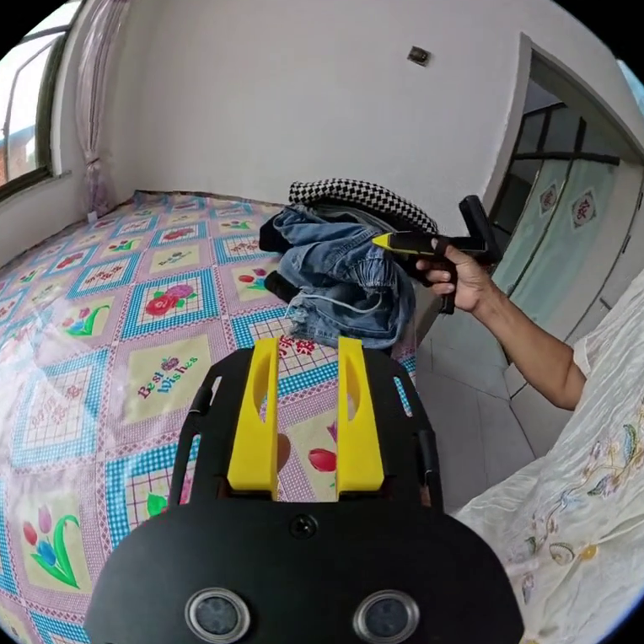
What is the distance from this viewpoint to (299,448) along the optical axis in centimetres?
33.2

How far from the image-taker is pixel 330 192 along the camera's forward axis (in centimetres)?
67.8

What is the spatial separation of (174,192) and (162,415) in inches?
68.26

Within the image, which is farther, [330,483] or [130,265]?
[130,265]

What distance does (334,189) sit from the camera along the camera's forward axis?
2.202 ft

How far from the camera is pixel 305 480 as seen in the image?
0.961 feet

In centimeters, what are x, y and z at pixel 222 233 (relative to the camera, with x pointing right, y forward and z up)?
(-43.8, 96.8, 40.4)

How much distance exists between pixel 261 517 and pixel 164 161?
1.939 m

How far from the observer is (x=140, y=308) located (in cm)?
52.2

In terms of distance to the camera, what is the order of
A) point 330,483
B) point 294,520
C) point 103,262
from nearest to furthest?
point 294,520 → point 330,483 → point 103,262

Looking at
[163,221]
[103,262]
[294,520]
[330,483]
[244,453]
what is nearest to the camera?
[294,520]

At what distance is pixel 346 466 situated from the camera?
0.064 metres

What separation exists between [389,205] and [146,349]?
0.770 meters

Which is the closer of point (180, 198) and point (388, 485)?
point (388, 485)

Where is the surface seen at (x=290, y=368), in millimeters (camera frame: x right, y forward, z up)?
(-63, 460, -92)

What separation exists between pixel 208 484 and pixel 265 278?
0.680 metres

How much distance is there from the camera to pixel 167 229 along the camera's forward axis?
3.096 feet

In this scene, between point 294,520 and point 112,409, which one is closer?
point 294,520

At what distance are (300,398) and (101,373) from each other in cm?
42.5

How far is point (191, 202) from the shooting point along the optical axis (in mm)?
1333

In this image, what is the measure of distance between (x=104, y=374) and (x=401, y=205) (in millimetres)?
911

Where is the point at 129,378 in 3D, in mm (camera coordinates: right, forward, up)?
(-382, 367, -103)

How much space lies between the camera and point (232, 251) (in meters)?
0.840
